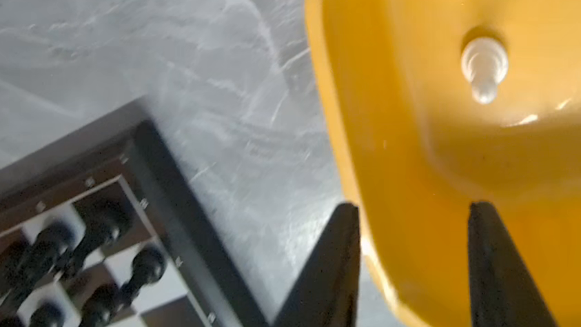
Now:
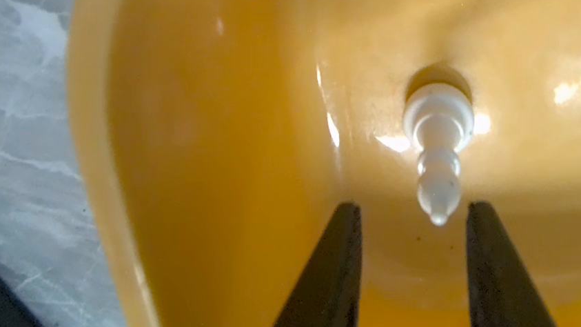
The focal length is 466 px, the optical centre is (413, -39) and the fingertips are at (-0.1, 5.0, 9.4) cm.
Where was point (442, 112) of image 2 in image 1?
[486, 52]
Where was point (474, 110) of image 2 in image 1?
[507, 52]
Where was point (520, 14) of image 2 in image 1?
out of view
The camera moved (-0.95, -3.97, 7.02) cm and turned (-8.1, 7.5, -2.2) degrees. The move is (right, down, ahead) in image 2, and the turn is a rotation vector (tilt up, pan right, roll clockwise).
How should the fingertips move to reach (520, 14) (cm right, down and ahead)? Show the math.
Match in image 1: out of view, so can't triangulate
Estimated depth ≈ 12.3 cm
Right of the camera = (x - centre x) · depth / focal length = (520 - 413) · 12.3 / 466 = 2.8 cm
Down from the camera = (y - centre y) · depth / focal length = (14 - (-39)) · 12.3 / 466 = 1.4 cm
From the fingertips = (right, down, depth) - fingertips = (2.8, 1.4, 12.3) - (-0.1, 5.0, 9.4) = (2.9, -3.6, 2.9) cm
Would the fingertips close on that exact spot? no
